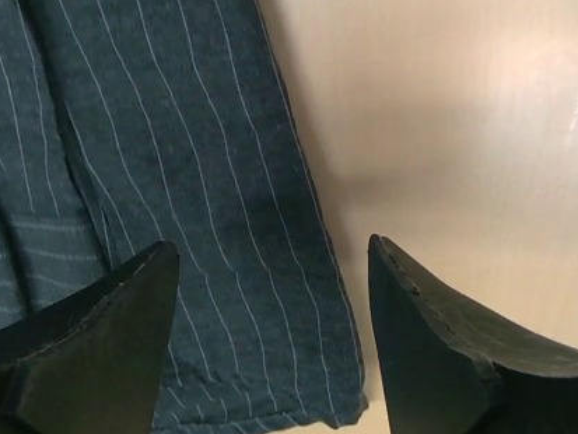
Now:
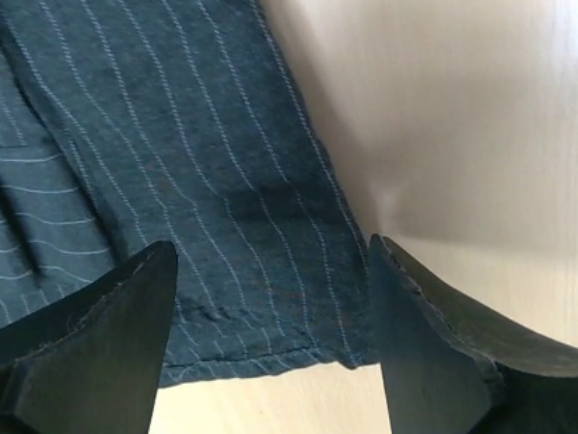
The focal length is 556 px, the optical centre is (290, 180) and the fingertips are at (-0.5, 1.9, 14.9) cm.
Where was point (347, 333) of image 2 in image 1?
[333, 396]
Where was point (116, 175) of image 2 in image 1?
[137, 246]
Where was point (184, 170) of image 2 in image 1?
[206, 247]
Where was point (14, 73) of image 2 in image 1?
[66, 153]
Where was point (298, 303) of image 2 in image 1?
[290, 368]
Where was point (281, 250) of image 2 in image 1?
[280, 320]
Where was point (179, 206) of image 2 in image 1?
[193, 278]
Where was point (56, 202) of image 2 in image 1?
[77, 267]
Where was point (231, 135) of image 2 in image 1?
[251, 209]
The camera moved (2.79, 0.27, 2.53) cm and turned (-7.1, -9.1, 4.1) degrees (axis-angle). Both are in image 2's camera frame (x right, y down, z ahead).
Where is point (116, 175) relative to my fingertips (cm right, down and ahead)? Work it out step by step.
Same point in image 1: (137, 246)
Lens distortion: small
Without the rotation = (137, 246) rotated by (7.1, 9.1, -4.1) degrees = (232, 183)
Shift in x = 232 − 116 = 116 px
Pixels from centre = 232 − 290 = -58 px
Depth = (focal length × move right − pixels from centre × move ahead) / shift = (556 × 2.79 − (-58) × 2.53) / 116 = (1551.24 − (-146.74)) / 116 = 1697.98 / 116 = 14.6 cm
Right of the camera = (x − centre x) × depth / focal length = (116 − 290) × 14.6 / 556 = -4.6 cm
Down from the camera = (y − centre y) × depth / focal length = (175 − 180) × 14.6 / 556 = -0.1 cm
Offset = (right, down, depth) − fingertips = (-4.6, -0.1, 14.6) − (-0.5, 1.9, 14.9) = (-4.1, -2.0, -0.3) cm
Between the fingers? maybe
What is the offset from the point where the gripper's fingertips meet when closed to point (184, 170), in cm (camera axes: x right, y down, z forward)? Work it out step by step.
Same point in image 1: (206, 247)
Lens distortion: small
Without the rotation = (206, 247) rotated by (7.1, 9.1, -4.1) degrees = (298, 180)
Shift in x = 298 − 184 = 114 px
Pixels from centre = 298 − 290 = 8 px
Depth = (focal length × move right − pixels from centre × move ahead) / shift = (556 × 2.79 − 8 × 2.53) / 114 = (1551.24 − 20.24) / 114 = 1531 / 114 = 13.4 cm
Right of the camera = (x − centre x) × depth / focal length = (184 − 290) × 13.4 / 556 = -2.6 cm
Down from the camera = (y − centre y) × depth / focal length = (170 − 180) × 13.4 / 556 = -0.2 cm
Offset = (right, down, depth) − fingertips = (-2.6, -0.2, 13.4) − (-0.5, 1.9, 14.9) = (-2.1, -2.1, -1.5) cm
Between the fingers? no
